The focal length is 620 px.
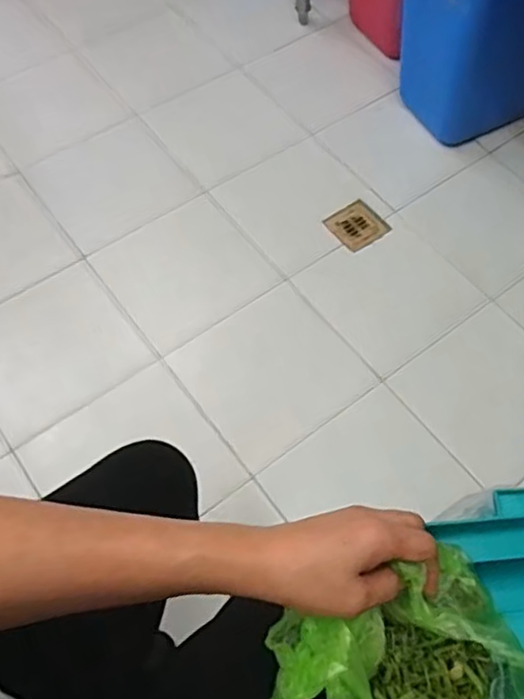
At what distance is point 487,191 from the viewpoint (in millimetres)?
1414

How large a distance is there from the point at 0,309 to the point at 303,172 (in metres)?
0.707

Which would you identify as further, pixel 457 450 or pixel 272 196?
pixel 272 196

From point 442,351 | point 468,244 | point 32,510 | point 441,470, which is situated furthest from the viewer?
point 468,244

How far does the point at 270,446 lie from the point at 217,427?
4.23 inches

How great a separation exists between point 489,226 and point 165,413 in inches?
31.90

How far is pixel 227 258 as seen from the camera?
1.342m

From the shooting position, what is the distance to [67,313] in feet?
4.418

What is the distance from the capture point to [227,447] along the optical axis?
3.836ft

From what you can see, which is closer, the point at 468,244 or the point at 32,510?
the point at 32,510

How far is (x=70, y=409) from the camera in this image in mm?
1289

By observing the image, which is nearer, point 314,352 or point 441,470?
point 441,470

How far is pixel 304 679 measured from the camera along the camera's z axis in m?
0.368

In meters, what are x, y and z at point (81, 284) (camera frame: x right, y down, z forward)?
(-0.362, -0.133, 1.352)

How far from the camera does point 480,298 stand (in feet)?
4.159

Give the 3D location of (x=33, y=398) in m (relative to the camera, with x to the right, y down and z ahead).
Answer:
(-0.437, 0.098, 1.294)

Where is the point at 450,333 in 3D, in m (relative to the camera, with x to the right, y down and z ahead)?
(0.385, -0.031, 1.225)

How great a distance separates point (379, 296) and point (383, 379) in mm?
195

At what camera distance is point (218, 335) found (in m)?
1.267

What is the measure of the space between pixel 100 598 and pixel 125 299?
102.5 centimetres

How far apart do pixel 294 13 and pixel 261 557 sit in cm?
177.6

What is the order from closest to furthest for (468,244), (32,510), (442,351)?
(32,510) < (442,351) < (468,244)

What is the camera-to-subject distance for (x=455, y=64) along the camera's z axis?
1328mm
